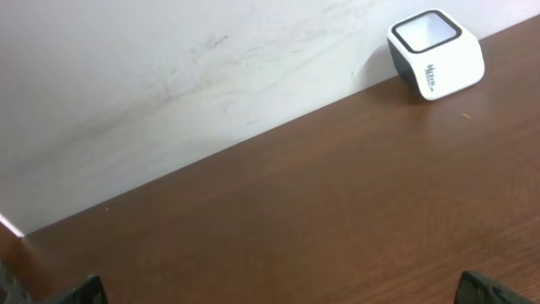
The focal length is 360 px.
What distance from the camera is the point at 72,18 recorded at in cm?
55.7

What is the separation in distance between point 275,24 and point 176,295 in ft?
1.388

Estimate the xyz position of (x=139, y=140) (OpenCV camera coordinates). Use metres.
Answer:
(-0.237, -0.020, 0.653)

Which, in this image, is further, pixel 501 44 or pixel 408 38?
pixel 501 44

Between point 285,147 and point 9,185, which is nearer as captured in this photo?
point 285,147

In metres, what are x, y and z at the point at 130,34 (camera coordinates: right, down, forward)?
(-0.218, -0.184, 0.570)

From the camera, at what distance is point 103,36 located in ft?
1.871

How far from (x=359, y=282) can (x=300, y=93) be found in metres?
0.401

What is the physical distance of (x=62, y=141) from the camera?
2.124 ft

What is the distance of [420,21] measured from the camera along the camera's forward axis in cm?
52.2

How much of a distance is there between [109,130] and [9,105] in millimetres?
162

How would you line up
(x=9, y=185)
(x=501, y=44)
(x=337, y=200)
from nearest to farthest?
(x=337, y=200), (x=501, y=44), (x=9, y=185)

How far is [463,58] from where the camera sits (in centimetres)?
46.2

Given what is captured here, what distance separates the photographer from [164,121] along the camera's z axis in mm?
640

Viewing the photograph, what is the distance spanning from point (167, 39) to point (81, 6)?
0.130 meters

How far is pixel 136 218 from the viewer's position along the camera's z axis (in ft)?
1.820

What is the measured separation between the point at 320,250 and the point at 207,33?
399mm

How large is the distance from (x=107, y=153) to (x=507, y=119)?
2.069 feet

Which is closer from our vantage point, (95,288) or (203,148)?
(95,288)

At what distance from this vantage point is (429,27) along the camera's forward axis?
1.660ft

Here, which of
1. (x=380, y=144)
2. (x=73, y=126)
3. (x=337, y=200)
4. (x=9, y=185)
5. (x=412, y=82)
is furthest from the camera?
(x=9, y=185)

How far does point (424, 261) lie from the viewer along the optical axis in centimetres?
27.8

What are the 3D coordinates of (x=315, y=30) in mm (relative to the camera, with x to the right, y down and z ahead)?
(75, -197, 580)
